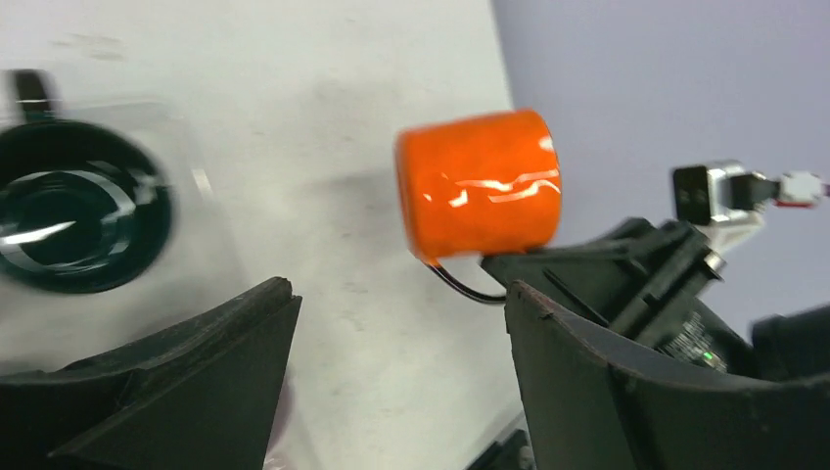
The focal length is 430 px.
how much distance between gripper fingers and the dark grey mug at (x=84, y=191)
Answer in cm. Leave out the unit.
20.6
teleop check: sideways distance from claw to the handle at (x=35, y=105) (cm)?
left: 18.6
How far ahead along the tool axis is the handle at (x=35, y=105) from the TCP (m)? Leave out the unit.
0.102
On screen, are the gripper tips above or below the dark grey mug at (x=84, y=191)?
below
